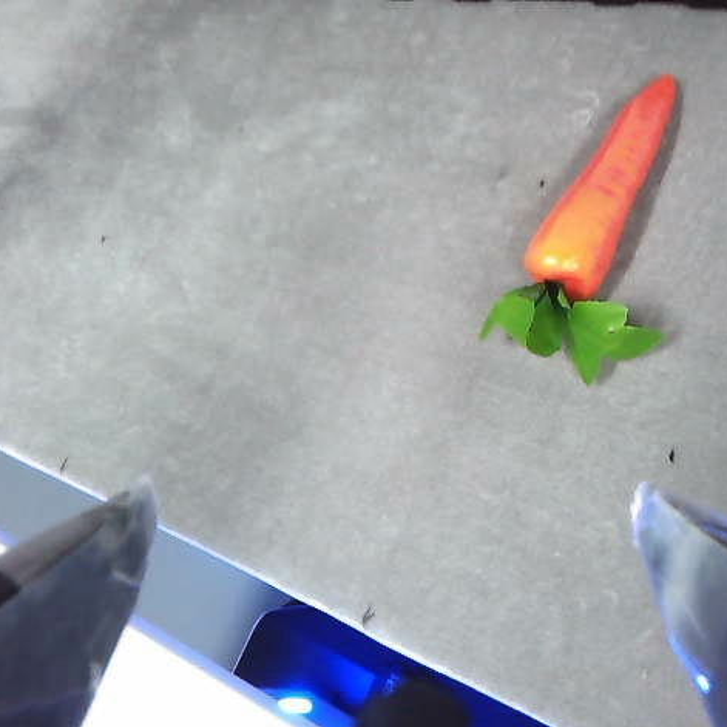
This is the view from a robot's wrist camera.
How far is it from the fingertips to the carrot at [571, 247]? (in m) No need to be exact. Approx. 0.23 m.
